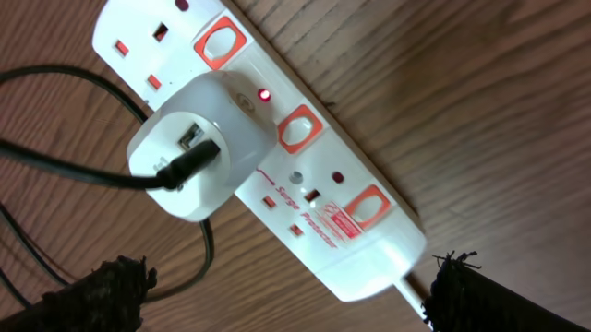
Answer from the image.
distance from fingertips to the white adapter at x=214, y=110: 7 cm.
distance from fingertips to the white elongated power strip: 7 cm.
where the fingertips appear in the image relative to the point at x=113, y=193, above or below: Below.
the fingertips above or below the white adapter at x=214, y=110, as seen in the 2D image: Below.
